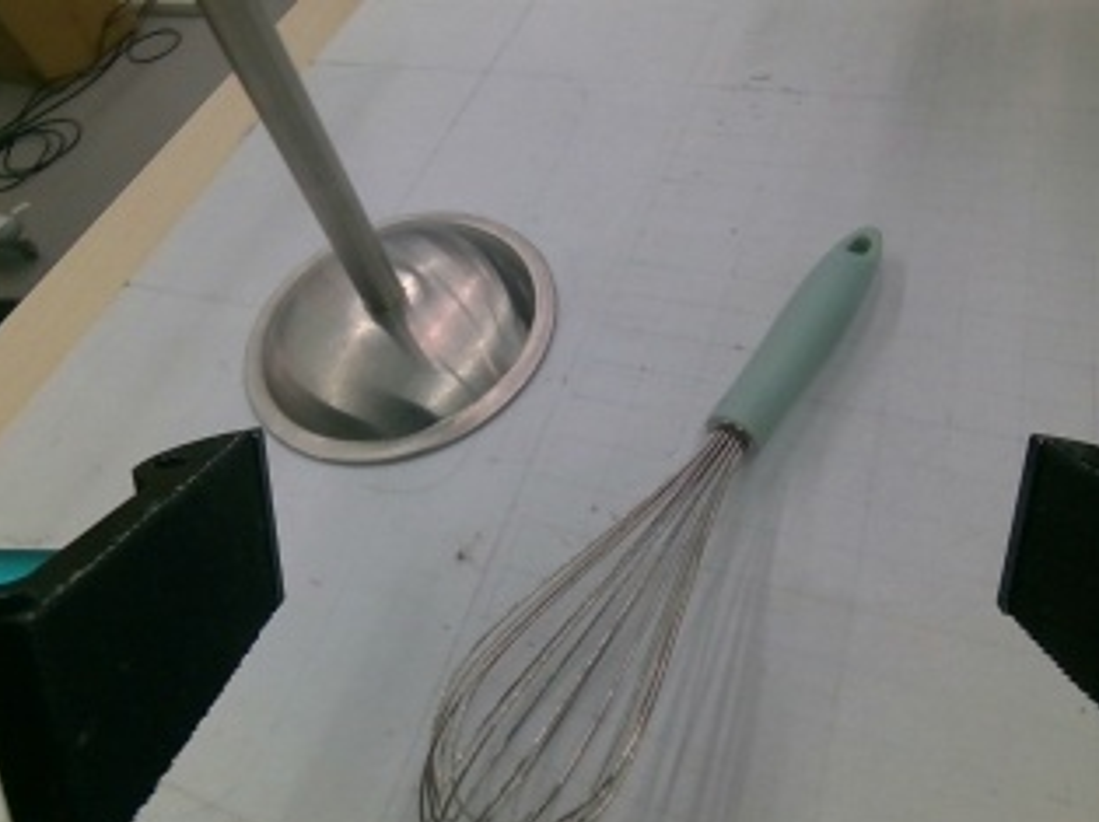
- left or right: which way does the whisk go to reach the handle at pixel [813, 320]?
- Right
- On the screen, to get to the handle, which vertical direction does the whisk need to take?
- Up
- Is the handle skinnier than 5 cm?
- Yep
